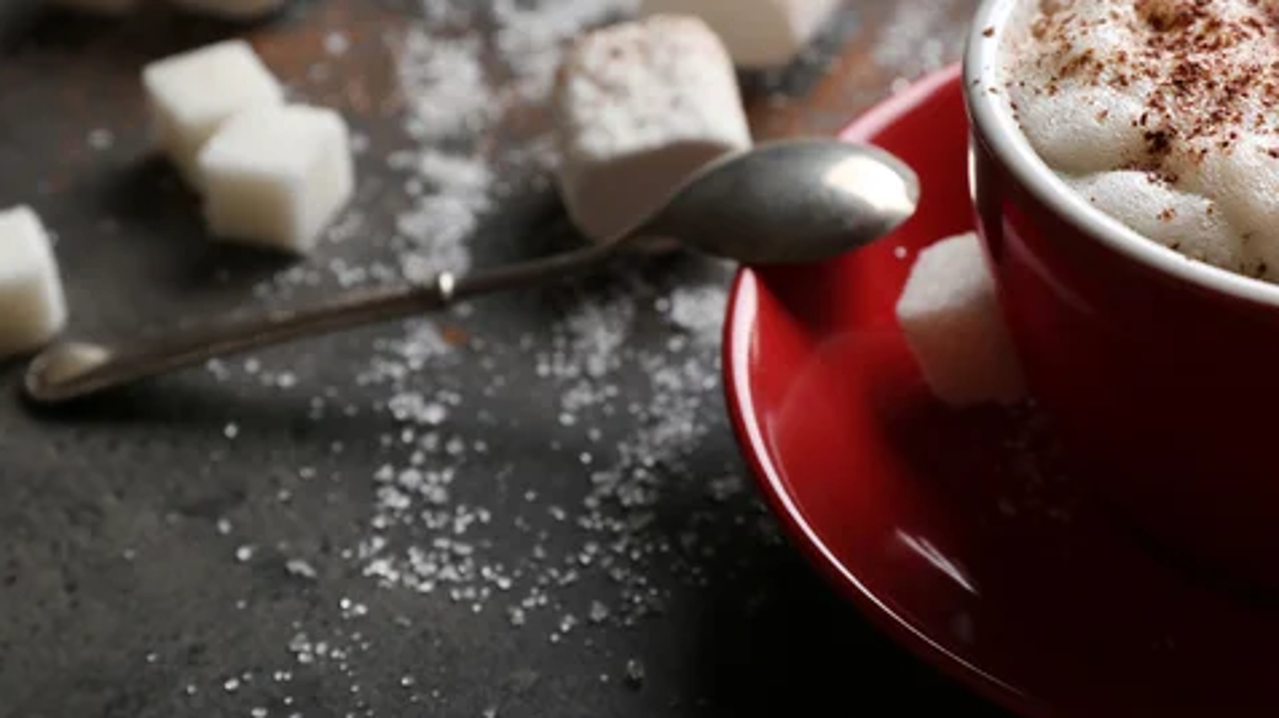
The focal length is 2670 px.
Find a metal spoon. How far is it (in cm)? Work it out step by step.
Position in the image: (701, 221)
Edge pixels: (25, 389), (910, 172)
Size in pixels = √((910 - 25)² + (389 - 172)²) = 911 px
True size ≈ 11.6 cm
Distance = focal length × true size / size in pixels = 2670 × 11.6 / 911 = 34.0 cm
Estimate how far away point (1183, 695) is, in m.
0.290
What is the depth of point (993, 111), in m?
0.293
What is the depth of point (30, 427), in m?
0.357
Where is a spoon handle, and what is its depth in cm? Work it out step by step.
Position in the image: (282, 325)
Edge pixels: (25, 384), (615, 250)
Size in pixels = √((615 - 25)² + (384 - 250)²) = 605 px
True size ≈ 8.1 cm
Distance = focal length × true size / size in pixels = 2670 × 8.1 / 605 = 35.7 cm
